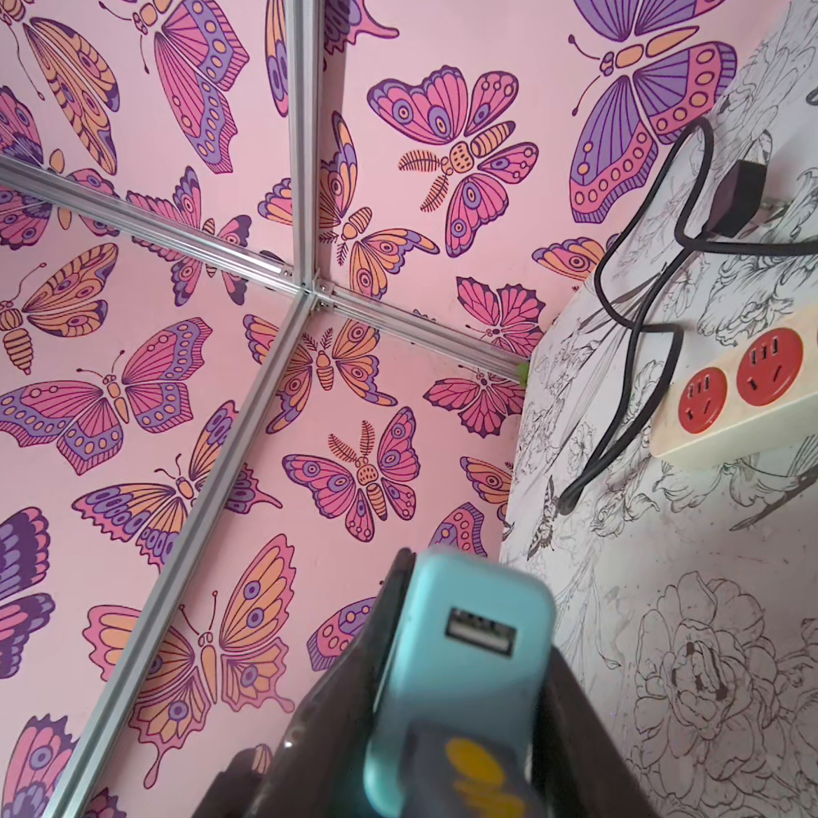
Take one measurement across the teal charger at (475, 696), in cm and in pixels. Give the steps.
Real size ~ 2.7 cm
Edge pixels: (383, 675), (535, 710)
Apparent size = sqrt((535 - 383)**2 + (710 - 675)**2) = 156 px
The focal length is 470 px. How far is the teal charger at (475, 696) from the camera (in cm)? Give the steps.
Distance from the camera = focal length * real size / apparent size = 470 * 2.7 / 156 = 8.1 cm
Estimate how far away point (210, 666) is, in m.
0.569
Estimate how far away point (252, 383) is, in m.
0.702
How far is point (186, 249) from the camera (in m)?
0.777
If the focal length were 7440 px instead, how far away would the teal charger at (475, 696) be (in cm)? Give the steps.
Distance from the camera = focal length * real size / apparent size = 7440 * 2.7 / 156 = 128.8 cm
